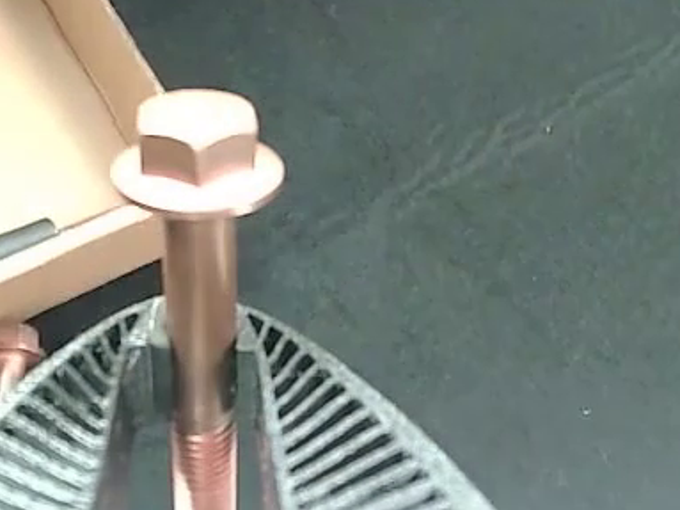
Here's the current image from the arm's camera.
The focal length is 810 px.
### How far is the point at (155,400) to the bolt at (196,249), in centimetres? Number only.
2.8

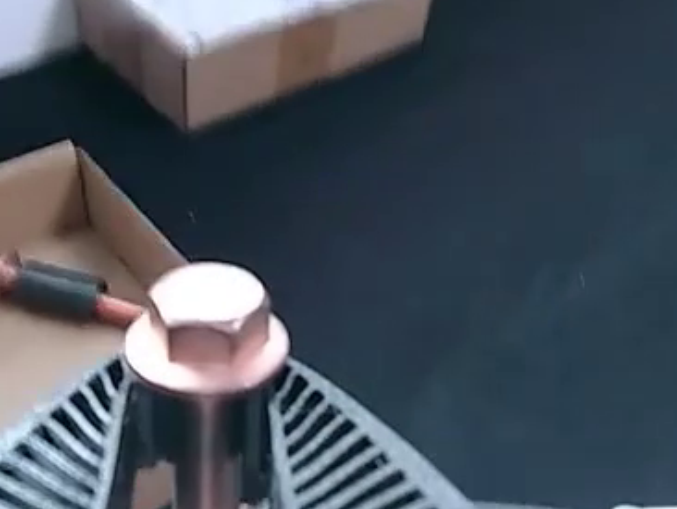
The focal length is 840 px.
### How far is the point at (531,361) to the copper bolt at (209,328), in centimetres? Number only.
30.2

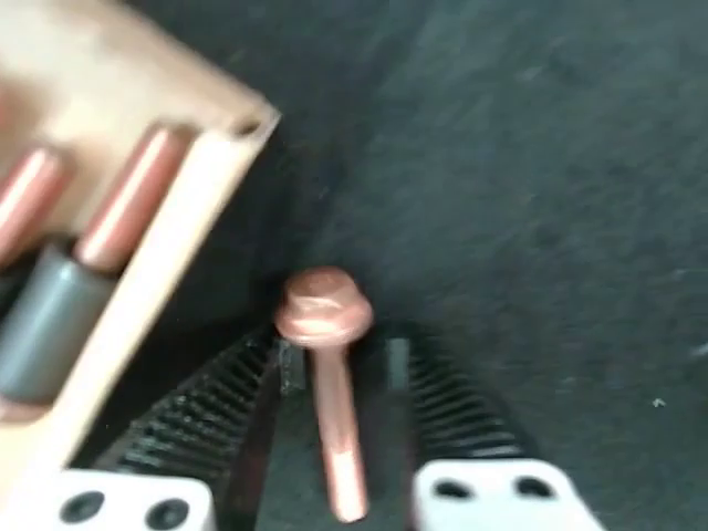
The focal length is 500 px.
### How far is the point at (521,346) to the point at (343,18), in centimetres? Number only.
7.2

